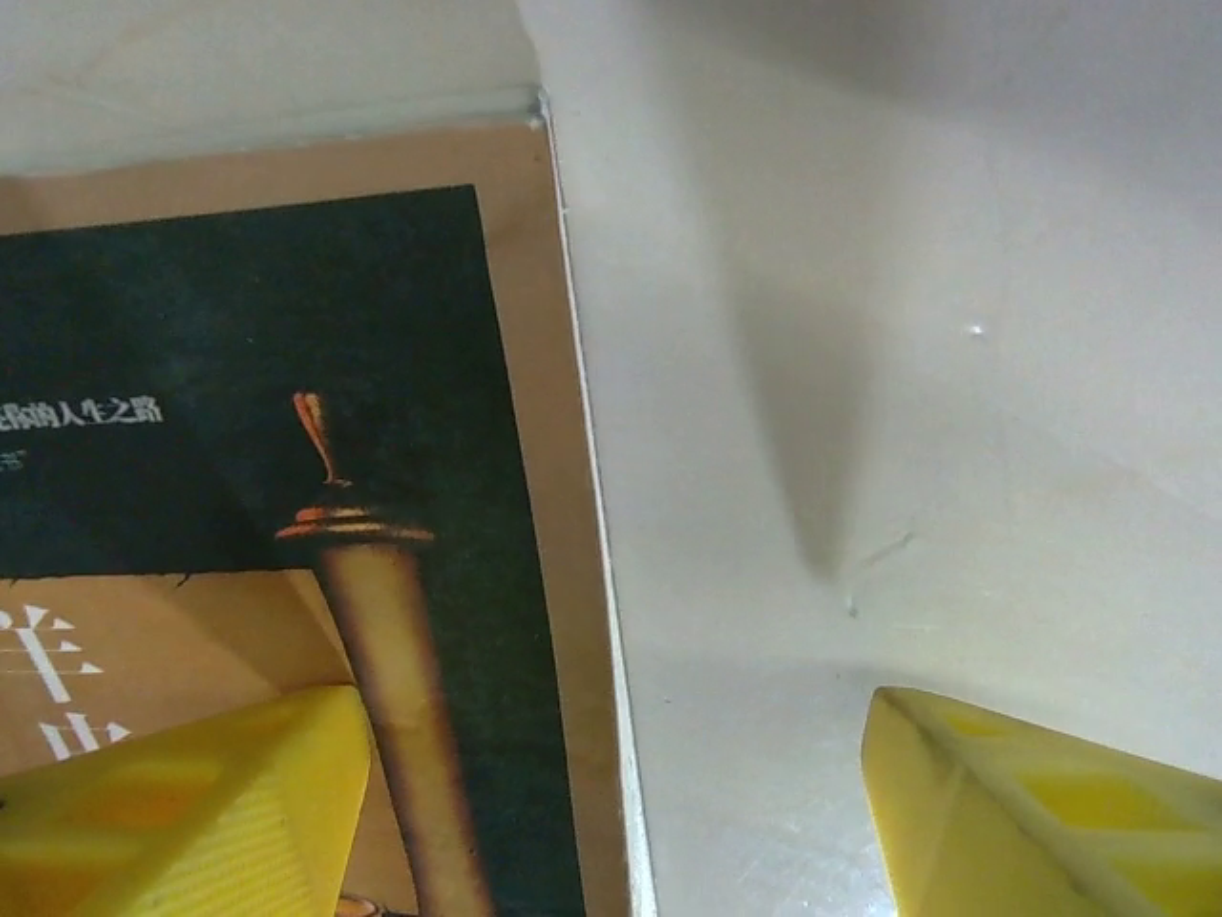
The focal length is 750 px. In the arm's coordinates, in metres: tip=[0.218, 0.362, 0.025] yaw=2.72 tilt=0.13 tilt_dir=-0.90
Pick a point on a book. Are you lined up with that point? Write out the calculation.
Book: pixel (289, 480)
Spot straight below the gripper: (618, 726)
Error right in the picture: about -0.037 m
Error up in the picture: about 0.033 m
Picture right, in the arm's axes = (cos(yaw), sin(yaw)) = (cos(2.72), sin(2.72)) = (-0.912, 0.409)
Picture up, in the arm's axes = (-sin(yaw), cos(yaw)) = (-0.409, -0.912)
Move = error right * picture right + error up * picture up = -0.037 * (-0.912, 0.409) + 0.033 * (-0.409, -0.912) = (0.020, -0.045) m
New position = tip + move = (0.218, 0.362) + (0.020, -0.045) = (0.238, 0.317) m
Distance to move = sqrt(0.020^2 + (-0.045)^2) = 0.049 m
Lined up (within 0.02 m)? 0.049 >= 0.02, so no
